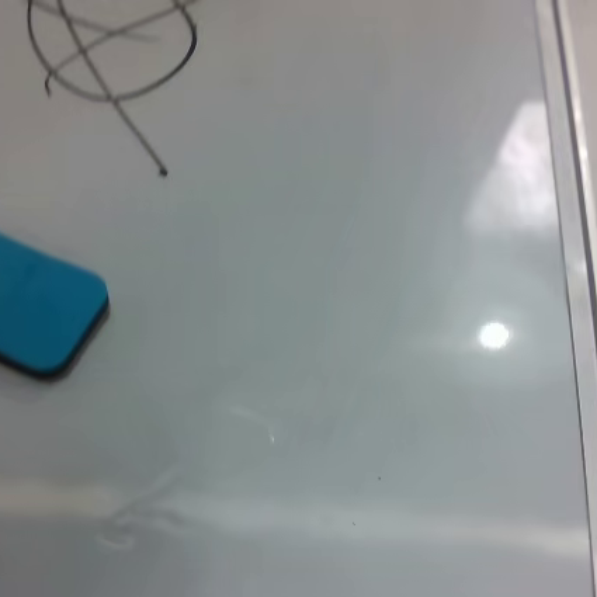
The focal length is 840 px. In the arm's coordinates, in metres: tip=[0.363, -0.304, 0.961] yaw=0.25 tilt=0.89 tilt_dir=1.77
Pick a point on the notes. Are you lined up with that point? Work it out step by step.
Notes: at (107, 58)
Spot straight below the gripper: below the picture
Error right in the picture ≈ -0.075 m
Error up in the picture ≈ 0.305 m
Picture right, in the arm's axes = (cos(yaw), sin(yaw)) = (cos(0.25), sin(0.25)) = (0.969, 0.247)
Picture up, in the arm's axes = (-sin(yaw), cos(yaw)) = (-0.247, 0.969)
Move = error right × picture right + error up × picture up = -0.075 × (0.969, 0.247) + 0.305 × (-0.247, 0.969) = (-0.148, 0.277) m
Target = tip + move = (0.363, -0.304) + (-0.148, 0.277) = (0.215, -0.027) m
Distance to move = √((-0.148)² + 0.277²) = 0.314 m
Lined up (within 0.02 m)? 0.314 ≥ 0.02, so no
